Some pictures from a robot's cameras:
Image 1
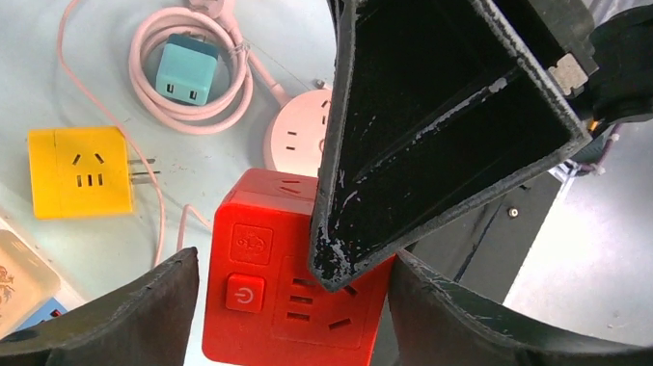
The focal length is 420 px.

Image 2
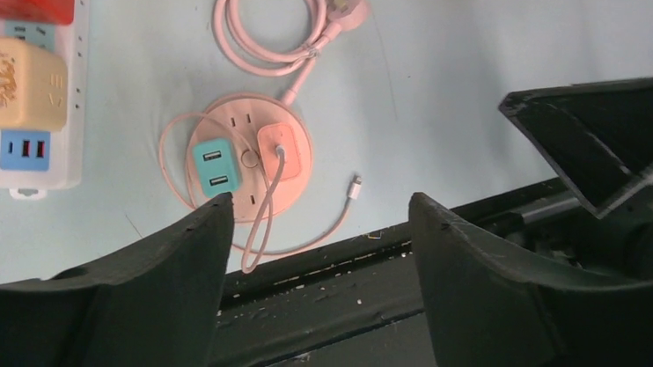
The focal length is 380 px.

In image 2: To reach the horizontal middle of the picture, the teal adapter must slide right.
